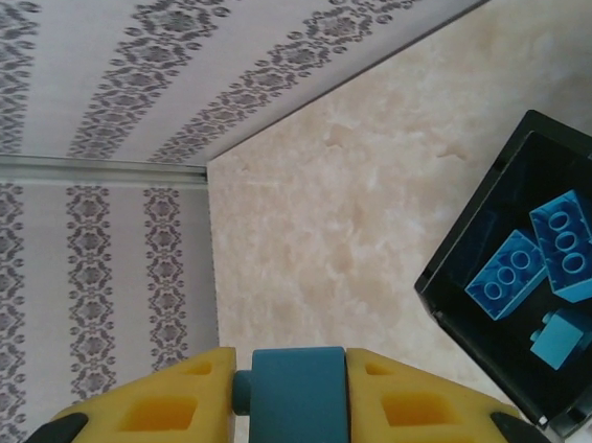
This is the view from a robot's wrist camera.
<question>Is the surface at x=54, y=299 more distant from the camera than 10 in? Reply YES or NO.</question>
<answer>YES</answer>
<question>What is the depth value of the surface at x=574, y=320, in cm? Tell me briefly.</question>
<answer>The distance from the camera to the surface at x=574, y=320 is 27.1 cm.</answer>
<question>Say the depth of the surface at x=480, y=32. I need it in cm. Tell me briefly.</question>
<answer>The depth of the surface at x=480, y=32 is 34.1 cm.</answer>
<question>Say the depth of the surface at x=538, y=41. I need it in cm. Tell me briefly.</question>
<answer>The range from the camera to the surface at x=538, y=41 is 30.6 cm.</answer>
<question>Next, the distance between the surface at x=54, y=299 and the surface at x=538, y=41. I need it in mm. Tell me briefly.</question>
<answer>As the crow flies, the surface at x=54, y=299 to the surface at x=538, y=41 is 735 mm.</answer>
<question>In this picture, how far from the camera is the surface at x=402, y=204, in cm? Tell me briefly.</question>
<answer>The distance between the lens and the surface at x=402, y=204 is 41.1 cm.</answer>
